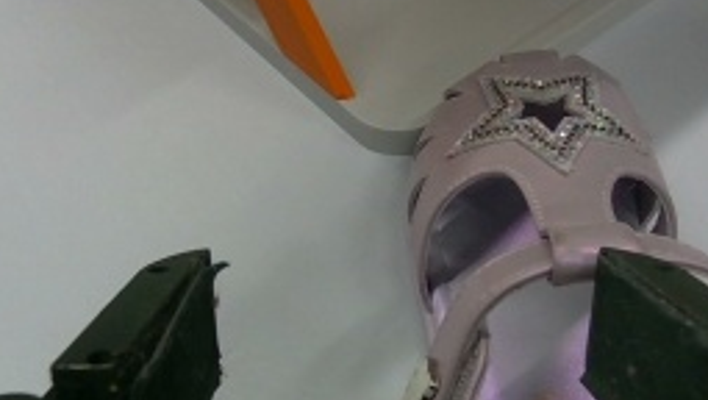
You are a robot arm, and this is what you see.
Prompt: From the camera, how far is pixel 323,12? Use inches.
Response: 10.3 inches

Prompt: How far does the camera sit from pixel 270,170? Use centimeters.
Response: 22.2 centimeters

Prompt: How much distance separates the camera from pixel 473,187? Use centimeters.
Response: 16.0 centimeters

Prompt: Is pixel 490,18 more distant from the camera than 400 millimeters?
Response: no

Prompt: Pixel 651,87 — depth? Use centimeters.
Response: 22.4 centimeters

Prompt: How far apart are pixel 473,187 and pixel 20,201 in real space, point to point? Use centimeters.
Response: 17.1 centimeters

